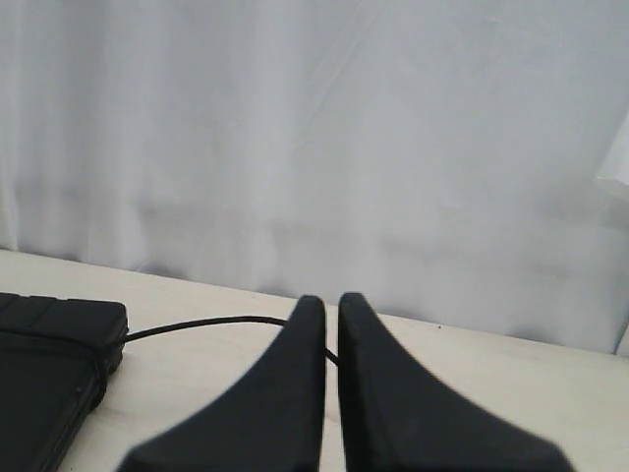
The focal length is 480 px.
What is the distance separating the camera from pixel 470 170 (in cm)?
69.1

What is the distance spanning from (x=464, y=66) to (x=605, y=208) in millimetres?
282

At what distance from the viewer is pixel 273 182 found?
0.72m

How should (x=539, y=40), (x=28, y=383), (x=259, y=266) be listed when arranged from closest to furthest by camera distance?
1. (x=28, y=383)
2. (x=539, y=40)
3. (x=259, y=266)

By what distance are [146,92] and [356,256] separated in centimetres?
39.0

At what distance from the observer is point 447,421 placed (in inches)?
2.57

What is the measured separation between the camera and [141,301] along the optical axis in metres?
0.68

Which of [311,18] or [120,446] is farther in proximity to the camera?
[311,18]

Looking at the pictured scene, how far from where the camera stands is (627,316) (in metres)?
0.71

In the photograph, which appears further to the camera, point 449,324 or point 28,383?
point 449,324

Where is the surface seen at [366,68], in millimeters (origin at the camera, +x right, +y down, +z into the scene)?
(73, -206, 675)

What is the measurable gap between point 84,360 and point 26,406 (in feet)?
0.21

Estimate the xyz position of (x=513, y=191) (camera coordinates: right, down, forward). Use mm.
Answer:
(284, -36, 691)

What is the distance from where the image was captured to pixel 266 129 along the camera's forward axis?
705 mm

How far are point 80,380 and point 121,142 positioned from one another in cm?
41.5

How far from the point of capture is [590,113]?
65.8 centimetres

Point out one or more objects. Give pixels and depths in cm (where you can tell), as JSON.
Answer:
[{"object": "cord", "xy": [198, 323]}, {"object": "case", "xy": [44, 365], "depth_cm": 41.3}]

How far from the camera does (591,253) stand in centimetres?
69.6
